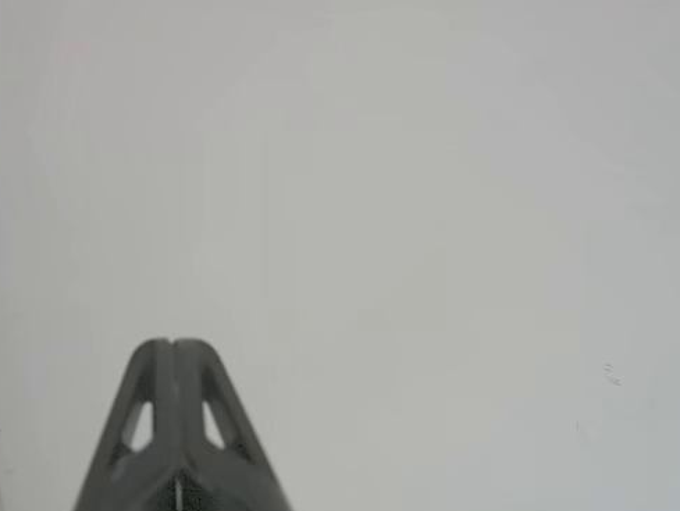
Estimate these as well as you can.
From this vantage point, how far off is the spot at (246, 36)?

Around 18.7in

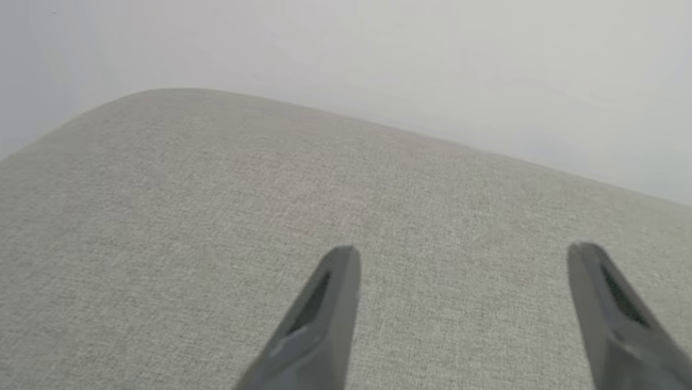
From this vantage point, how far off is the spot at (406, 86)?

Around 25.8in

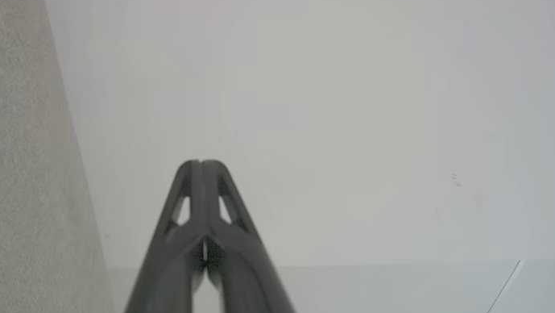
From this vantage point, how far off is the spot at (522, 2)?

Around 20.3in

